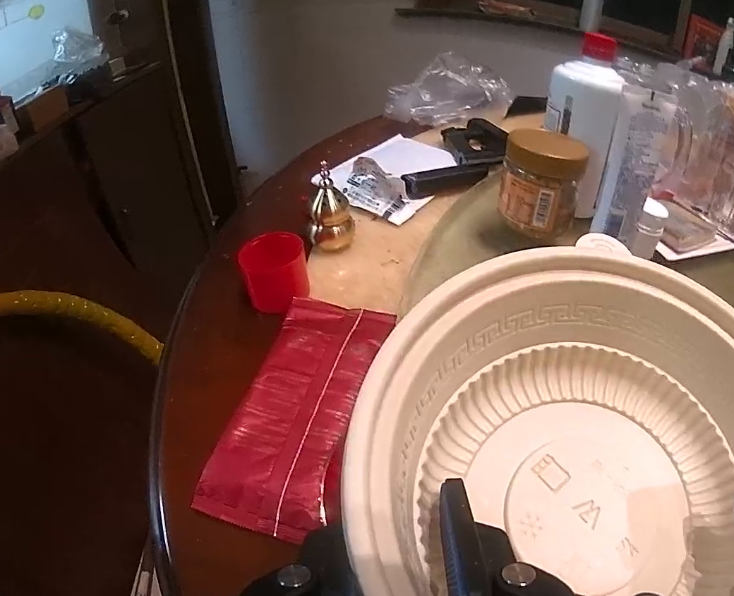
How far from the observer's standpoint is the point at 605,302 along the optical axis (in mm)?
129

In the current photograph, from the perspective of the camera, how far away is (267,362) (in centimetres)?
28.7

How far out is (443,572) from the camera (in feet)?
0.329

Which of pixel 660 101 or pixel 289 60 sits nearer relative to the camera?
pixel 660 101

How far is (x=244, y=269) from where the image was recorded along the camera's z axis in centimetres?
32.6

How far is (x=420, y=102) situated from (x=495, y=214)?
26.5cm

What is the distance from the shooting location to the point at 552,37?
3.915 ft

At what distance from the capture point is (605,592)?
9.6 cm

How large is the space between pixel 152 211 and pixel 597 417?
4.265 ft

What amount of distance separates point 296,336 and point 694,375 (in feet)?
0.812

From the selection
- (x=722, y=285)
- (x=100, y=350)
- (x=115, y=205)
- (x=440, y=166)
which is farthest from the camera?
(x=115, y=205)

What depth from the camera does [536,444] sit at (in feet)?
0.431

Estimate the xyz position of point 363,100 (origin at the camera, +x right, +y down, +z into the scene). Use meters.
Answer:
(-0.027, -0.755, 1.535)

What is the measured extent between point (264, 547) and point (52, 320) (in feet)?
2.612

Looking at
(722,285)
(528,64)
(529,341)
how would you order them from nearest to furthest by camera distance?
(529,341)
(722,285)
(528,64)

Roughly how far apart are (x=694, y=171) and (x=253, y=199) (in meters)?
0.521

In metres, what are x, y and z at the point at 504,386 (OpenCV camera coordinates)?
(0.046, 0.028, 0.136)

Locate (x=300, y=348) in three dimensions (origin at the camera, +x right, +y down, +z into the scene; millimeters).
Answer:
(-46, 34, 295)

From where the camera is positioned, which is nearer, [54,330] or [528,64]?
[54,330]

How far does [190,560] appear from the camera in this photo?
202mm

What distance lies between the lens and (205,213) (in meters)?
1.488

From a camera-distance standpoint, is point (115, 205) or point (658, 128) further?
point (115, 205)

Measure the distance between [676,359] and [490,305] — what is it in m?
0.075
